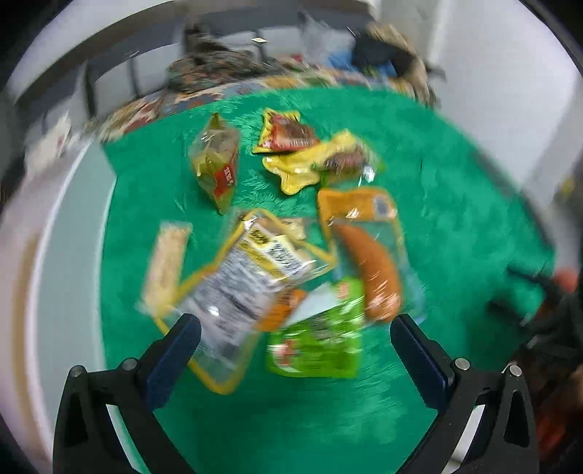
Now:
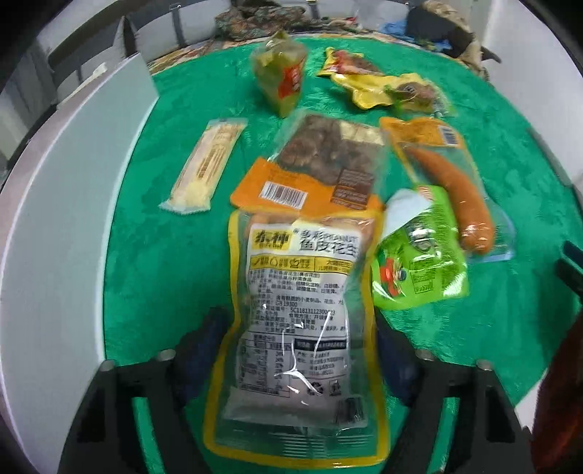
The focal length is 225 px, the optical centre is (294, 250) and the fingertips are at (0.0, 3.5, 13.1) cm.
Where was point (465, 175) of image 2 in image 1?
[384, 249]
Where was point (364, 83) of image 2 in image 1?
[293, 162]
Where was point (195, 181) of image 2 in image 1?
[159, 290]
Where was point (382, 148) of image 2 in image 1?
[303, 242]
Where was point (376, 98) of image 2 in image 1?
[304, 179]
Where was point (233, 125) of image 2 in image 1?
[181, 232]
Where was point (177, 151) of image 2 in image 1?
[138, 252]
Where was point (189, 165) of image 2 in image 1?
[151, 271]
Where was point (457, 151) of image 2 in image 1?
[384, 223]
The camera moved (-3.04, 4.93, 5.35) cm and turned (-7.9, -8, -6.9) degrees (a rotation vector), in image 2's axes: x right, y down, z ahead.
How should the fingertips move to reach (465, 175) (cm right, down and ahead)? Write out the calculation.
Match in image 1: (384, 249)
Lens distortion: too large to triangulate
Depth ≈ 14.7 cm
Right of the camera ≈ 15.1 cm
Down from the camera ≈ -6.6 cm
From the fingertips = (right, down, depth) - fingertips = (15.1, -6.6, 14.7) - (0.0, 3.5, 13.1) = (15.1, -10.1, 1.6) cm
Between the fingers? no
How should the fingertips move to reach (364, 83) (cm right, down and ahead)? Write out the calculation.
Match in image 1: (293, 162)
Lens distortion: too large to triangulate
Depth ≈ 19.2 cm
Right of the camera ≈ 8.0 cm
Down from the camera ≈ -18.8 cm
From the fingertips = (right, down, depth) - fingertips = (8.0, -18.8, 19.2) - (0.0, 3.5, 13.1) = (8.0, -22.3, 6.1) cm
Between the fingers? no
